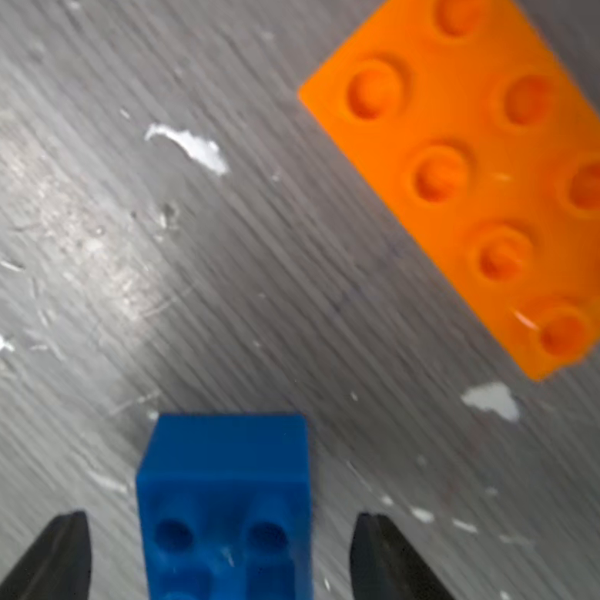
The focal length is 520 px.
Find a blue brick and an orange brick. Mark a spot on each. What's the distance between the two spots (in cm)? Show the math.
Blue brick: pixel (225, 531), depth ~ 9.1 cm
Orange brick: pixel (501, 154), depth ~ 7.8 cm
Gap in the image plane ~ 7.3 cm
Depth gap = 9.1 - 7.8 = 1.3 cm
Distance = sqrt(gap in the image plane**2 + depth gap**2) = sqrt(7.3**2 + 1.3**2) = 7.4 cm
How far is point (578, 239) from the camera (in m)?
0.080
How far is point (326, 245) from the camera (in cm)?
9.7
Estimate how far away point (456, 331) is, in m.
0.098
